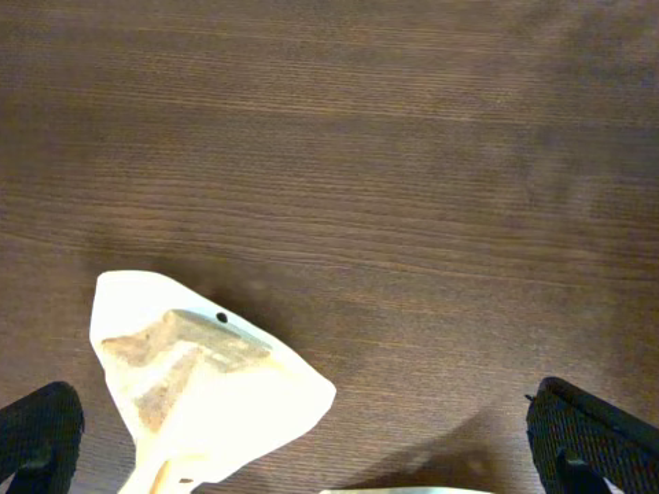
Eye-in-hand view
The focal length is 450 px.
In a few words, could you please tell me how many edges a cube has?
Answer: Twelve edges
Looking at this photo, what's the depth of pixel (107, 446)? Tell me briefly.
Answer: It's about 27.5 cm away.
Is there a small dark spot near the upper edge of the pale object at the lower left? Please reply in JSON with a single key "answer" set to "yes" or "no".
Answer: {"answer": "yes"}
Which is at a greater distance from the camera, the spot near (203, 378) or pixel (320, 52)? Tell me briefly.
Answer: Pixel (320, 52) is the farther one.
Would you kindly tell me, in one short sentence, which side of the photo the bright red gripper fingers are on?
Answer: The gripper fingers are black rather than bright red, and there is one on each side of the photo.
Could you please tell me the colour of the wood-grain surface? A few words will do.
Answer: Dark brown
